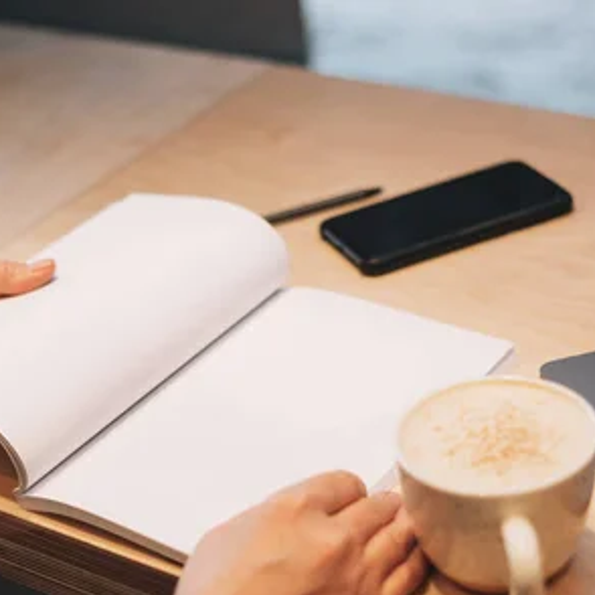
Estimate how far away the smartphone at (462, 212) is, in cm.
101.9
